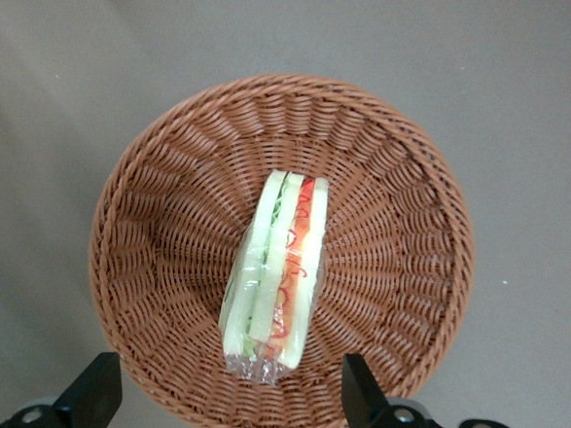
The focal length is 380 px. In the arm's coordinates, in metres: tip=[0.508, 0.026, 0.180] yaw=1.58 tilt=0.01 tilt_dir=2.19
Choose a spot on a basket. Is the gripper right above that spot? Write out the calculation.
Basket: at (163, 224)
Spot straight below the gripper: (240, 307)
Error right in the image ~ -0.070 m
Error up in the image ~ 0.040 m
Image right, in the arm's axes = (cos(yaw), sin(yaw)) = (cos(1.58), sin(1.58)) = (-0.009, 1.000)
Image up, in the arm's axes = (-sin(yaw), cos(yaw)) = (-1.000, -0.009)
Move = error right * image right + error up * image up = -0.070 * (-0.009, 1.000) + 0.040 * (-1.000, -0.009) = (-0.039, -0.070) m
New position = tip + move = (0.508, 0.026) + (-0.039, -0.070) = (0.469, -0.044) m
Distance to move = sqrt((-0.039)**2 + (-0.070)**2) = 0.080 m
Lined up (within 0.02 m)? 0.080 >= 0.02, so no
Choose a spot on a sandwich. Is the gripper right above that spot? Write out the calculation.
Sandwich: at (273, 277)
Spot straight below the gripper: (240, 307)
Error right in the image ~ 0.021 m
Error up in the image ~ 0.014 m
Image right, in the arm's axes = (cos(yaw), sin(yaw)) = (cos(1.58), sin(1.58)) = (-0.009, 1.000)
Image up, in the arm's axes = (-sin(yaw), cos(yaw)) = (-1.000, -0.009)
Move = error right * image right + error up * image up = 0.021 * (-0.009, 1.000) + 0.014 * (-1.000, -0.009) = (-0.014, 0.021) m
New position = tip + move = (0.508, 0.026) + (-0.014, 0.021) = (0.494, 0.047) m
Distance to move = sqrt((-0.014)**2 + 0.021**2) = 0.025 m
Lined up (within 0.02 m)? 0.025 >= 0.02, so no
